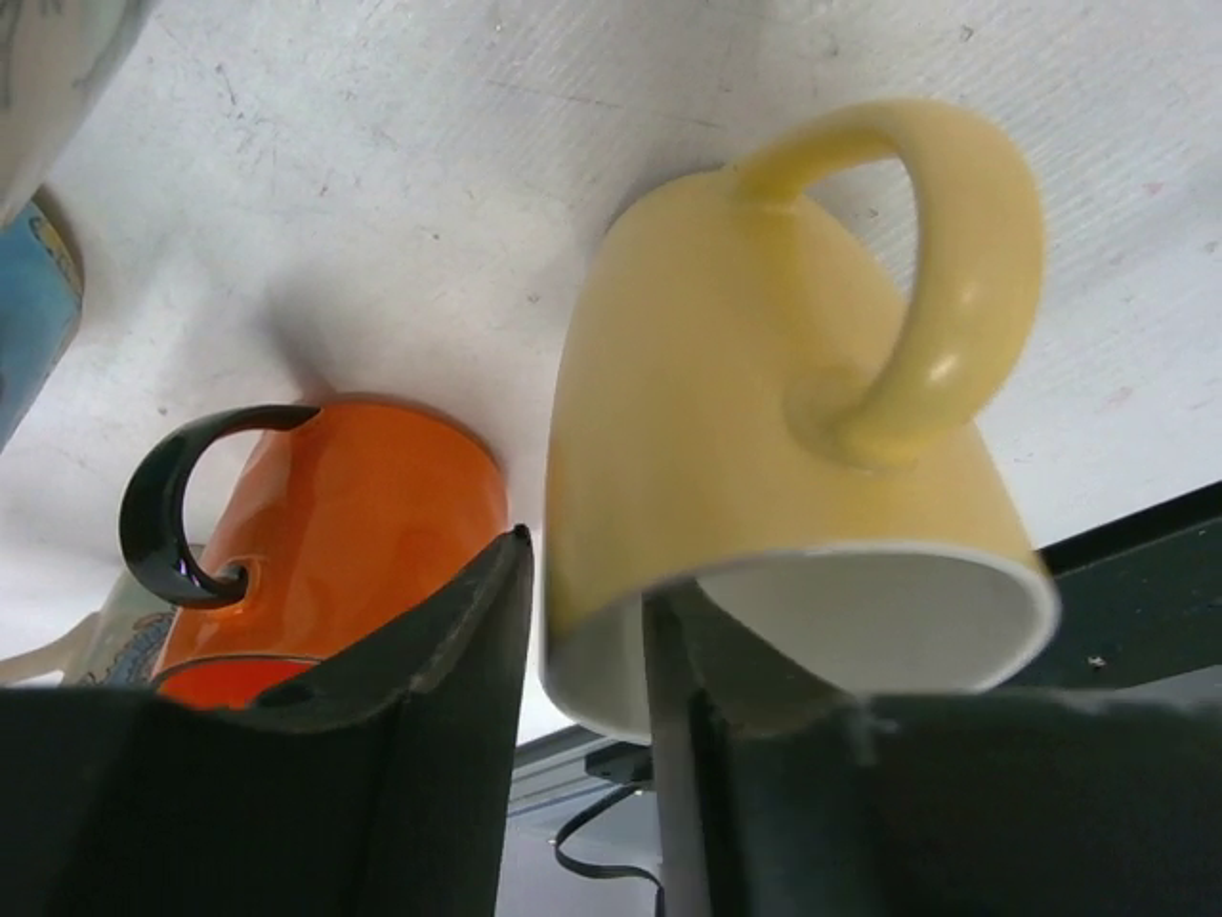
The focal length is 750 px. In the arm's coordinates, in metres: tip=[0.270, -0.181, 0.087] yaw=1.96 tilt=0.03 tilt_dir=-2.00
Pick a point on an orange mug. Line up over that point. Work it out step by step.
Orange mug: at (363, 501)
Spot straight below the gripper: (582, 553)
Offset right in the picture ~ -0.060 m
Offset up in the picture ~ -0.030 m (as if seen from straight overhead; perspective puts the point's pixel above the landing spot)
Picture right, in the arm's axes = (cos(yaw), sin(yaw)) = (cos(1.96), sin(1.96)) = (-0.379, 0.925)
Picture up, in the arm's axes = (-sin(yaw), cos(yaw)) = (-0.925, -0.379)
Move = offset right * picture right + offset up * picture up = -0.060 * (-0.379, 0.925) + (-0.030) * (-0.925, -0.379) = (0.050, -0.044) m
Goal = tip + move = (0.270, -0.181) + (0.050, -0.044) = (0.320, -0.225) m
Distance to move = sqrt(0.050**2 + (-0.044)**2) = 0.067 m
Already lined up (within 0.02 m)? 0.067 >= 0.02, so no
